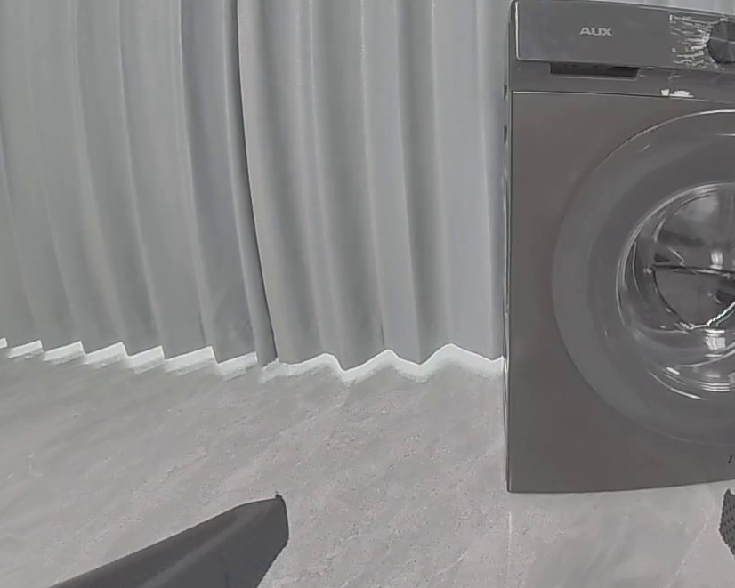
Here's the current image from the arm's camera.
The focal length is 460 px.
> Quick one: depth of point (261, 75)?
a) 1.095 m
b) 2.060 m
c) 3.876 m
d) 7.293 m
a) 1.095 m
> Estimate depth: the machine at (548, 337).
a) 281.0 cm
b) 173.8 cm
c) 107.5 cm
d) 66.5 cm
d) 66.5 cm
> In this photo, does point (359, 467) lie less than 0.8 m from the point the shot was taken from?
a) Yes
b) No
b) No
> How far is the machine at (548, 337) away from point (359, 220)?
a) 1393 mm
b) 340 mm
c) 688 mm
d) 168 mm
c) 688 mm
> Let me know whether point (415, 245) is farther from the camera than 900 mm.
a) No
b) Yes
b) Yes
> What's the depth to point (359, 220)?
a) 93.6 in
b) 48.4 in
b) 48.4 in
